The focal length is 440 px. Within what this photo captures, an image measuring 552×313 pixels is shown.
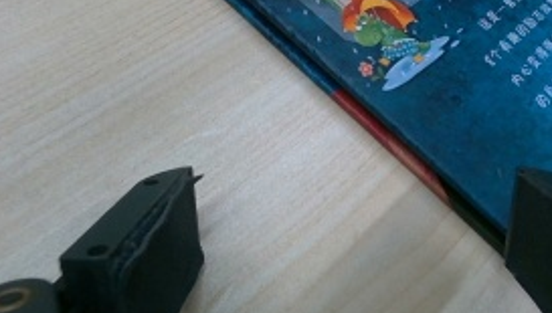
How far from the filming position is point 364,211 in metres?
0.12

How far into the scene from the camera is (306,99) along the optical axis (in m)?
0.14

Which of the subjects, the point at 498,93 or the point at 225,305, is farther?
the point at 498,93

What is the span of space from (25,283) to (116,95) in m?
0.07

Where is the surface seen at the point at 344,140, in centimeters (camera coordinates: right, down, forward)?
(2.1, -0.5, 13.0)

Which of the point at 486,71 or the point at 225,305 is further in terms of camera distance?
the point at 486,71

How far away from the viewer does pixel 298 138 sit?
0.424ft

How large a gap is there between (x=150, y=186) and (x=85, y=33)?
0.250 ft

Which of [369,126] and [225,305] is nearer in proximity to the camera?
[225,305]

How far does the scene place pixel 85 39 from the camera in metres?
0.14

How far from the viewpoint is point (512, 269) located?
0.09 m

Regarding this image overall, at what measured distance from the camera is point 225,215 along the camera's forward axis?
11.7 cm

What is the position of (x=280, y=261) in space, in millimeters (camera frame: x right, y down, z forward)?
(1, 27, 113)

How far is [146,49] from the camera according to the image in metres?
0.14

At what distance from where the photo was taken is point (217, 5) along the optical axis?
14.8 centimetres

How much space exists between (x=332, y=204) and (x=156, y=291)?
0.194ft

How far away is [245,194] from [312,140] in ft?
0.09

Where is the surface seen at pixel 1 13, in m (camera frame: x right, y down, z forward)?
(-0.080, -0.042, 0.138)

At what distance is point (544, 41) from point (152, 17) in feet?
0.42

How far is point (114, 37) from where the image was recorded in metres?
0.14

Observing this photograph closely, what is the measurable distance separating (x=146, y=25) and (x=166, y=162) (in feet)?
0.16
